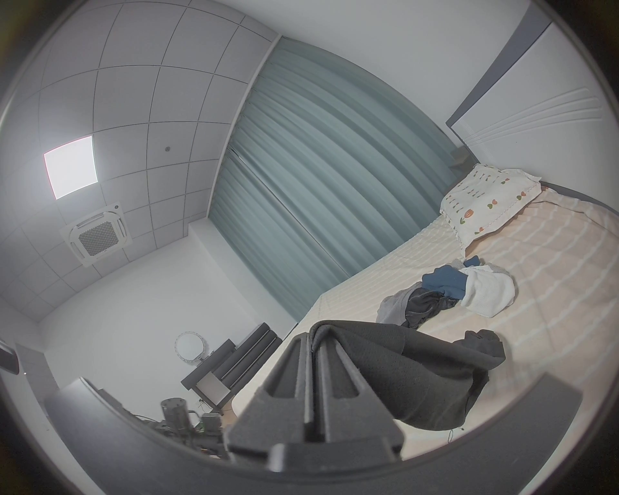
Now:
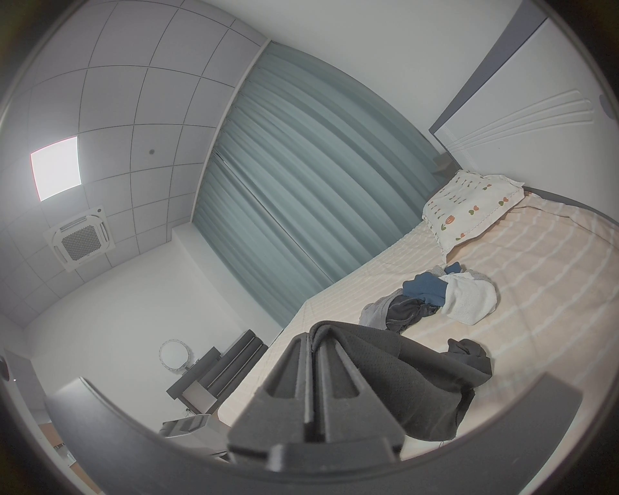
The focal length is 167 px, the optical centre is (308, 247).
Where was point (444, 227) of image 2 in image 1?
[463, 221]
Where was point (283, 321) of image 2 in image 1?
[298, 315]
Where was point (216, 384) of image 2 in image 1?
[230, 375]
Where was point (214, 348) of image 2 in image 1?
[229, 340]
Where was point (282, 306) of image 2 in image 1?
[297, 300]
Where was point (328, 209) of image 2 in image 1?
[344, 203]
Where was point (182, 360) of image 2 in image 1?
[198, 351]
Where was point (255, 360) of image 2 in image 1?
[269, 353]
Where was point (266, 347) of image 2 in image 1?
[280, 340]
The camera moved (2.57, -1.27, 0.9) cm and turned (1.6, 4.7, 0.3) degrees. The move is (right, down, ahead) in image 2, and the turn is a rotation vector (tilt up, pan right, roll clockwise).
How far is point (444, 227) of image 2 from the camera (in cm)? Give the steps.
Match in image 1: (463, 221)
Lens distortion: too large to triangulate
Estimated depth: about 59.4 cm
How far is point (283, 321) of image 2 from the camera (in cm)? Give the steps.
Match in image 1: (298, 315)
Lens distortion: small
Corrected for the turn = (298, 315) rotated by (-1.6, -4.7, -0.3) degrees = (284, 321)
Parallax in x = 284 - 283 = 1 px, too small to triangulate
Estimated depth: about 287.3 cm
